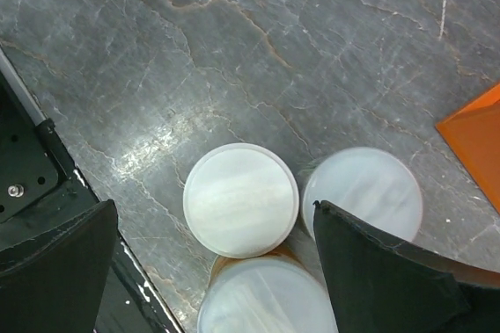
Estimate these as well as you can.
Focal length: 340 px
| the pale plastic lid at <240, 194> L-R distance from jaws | 15 mm to the right. |
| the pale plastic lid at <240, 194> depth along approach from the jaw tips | 31 mm. |
